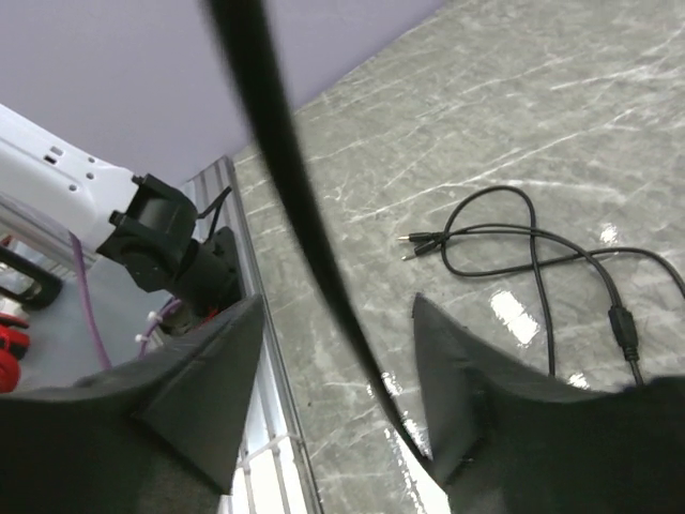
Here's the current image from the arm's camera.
<question>Can you tell if the spot at <117, 34> is closer to the camera than the spot at <641, 44>?</question>
<answer>No</answer>
<question>Tell me how far into the scene the spot at <520, 307> sits, measured from the camera. Roughly is fine. Spell it out.</question>
<answer>Thirty-one centimetres</answer>
<question>Who's closer to the camera, the spot at <56, 192> or the spot at <362, 490>?</question>
<answer>The spot at <362, 490></answer>
<question>depth from camera for the spot at <468, 268>
Roughly is fine. Spell it out.</question>
<answer>Thirty-five centimetres</answer>
<question>Give me the range from the camera to the spot at <539, 254>. Roughly is fine. Spell it out.</question>
<answer>Thirty-three centimetres</answer>
